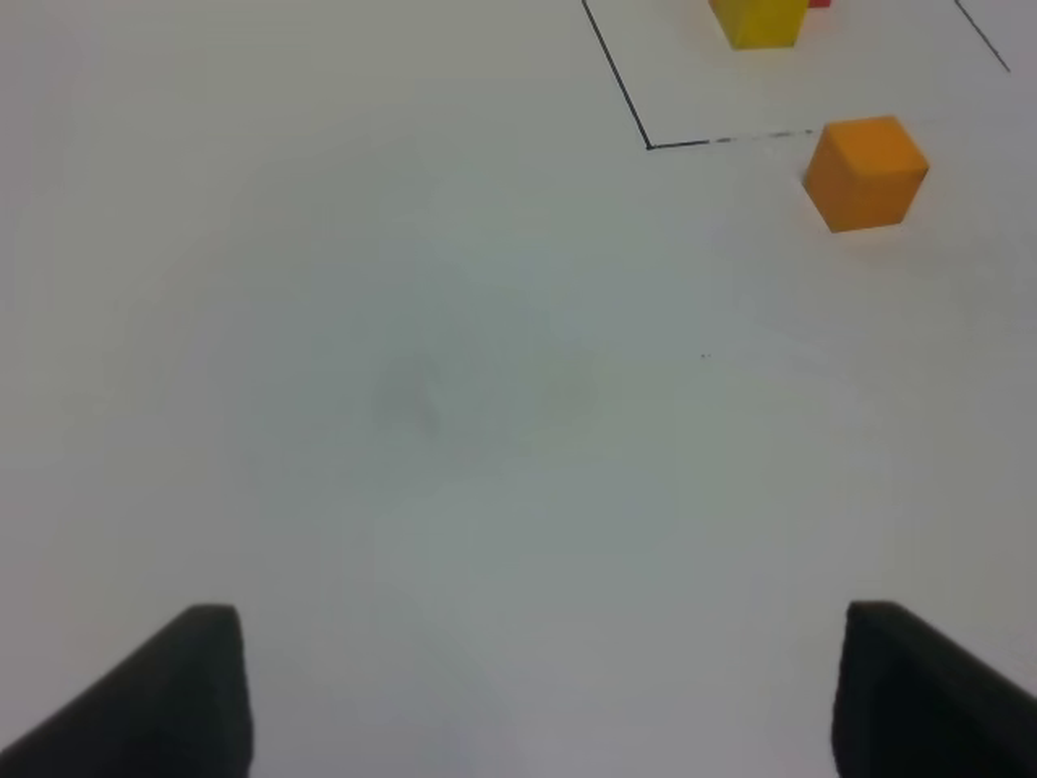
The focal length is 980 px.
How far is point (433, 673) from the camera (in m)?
0.361
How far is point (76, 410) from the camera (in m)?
0.421
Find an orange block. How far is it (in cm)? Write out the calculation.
Location: (866, 170)
Edge pixels: (803, 181), (927, 166)
Size in pixels = sqrt((927 - 803)**2 + (181 - 166)**2) = 125 px
Physical size ~ 6.1 cm
Depth = focal length * physical size / size in pixels = 980 * 6.1 / 125 = 47.8 cm
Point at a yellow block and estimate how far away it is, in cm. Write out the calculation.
Location: (754, 23)
Edge pixels: (720, 24), (801, 24)
Size in pixels = 801 - 720 = 81 px
Physical size ~ 4.8 cm
Depth = focal length * physical size / size in pixels = 980 * 4.8 / 81 = 58.1 cm
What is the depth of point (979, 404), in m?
0.446
